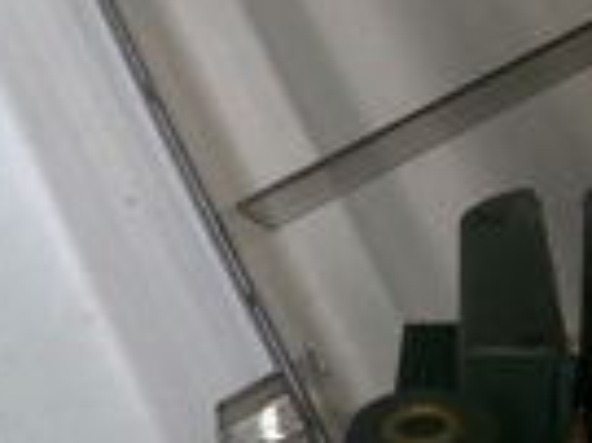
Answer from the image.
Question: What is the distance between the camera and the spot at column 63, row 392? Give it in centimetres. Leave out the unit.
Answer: 15.8

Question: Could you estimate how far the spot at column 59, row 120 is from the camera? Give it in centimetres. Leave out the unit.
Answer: 16.6

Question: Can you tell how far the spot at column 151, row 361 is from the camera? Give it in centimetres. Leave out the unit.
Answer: 15.7

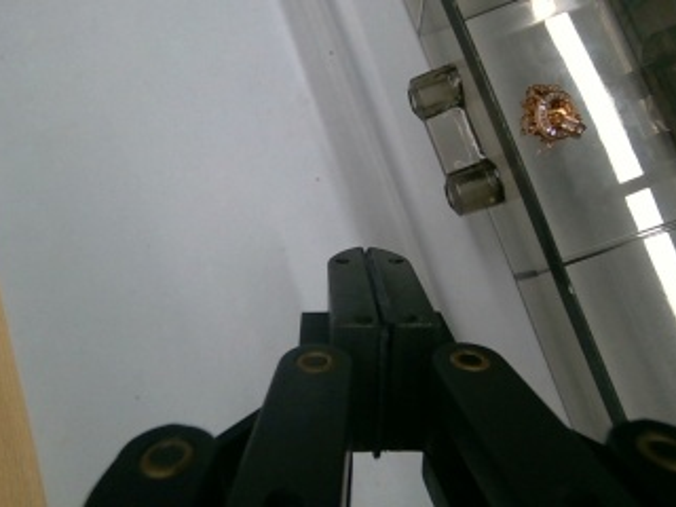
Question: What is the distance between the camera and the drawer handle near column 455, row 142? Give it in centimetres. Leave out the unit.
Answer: 10.8

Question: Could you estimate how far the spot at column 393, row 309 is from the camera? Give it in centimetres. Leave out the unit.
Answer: 8.0

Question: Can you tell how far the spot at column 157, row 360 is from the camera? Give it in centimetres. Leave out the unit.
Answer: 14.6

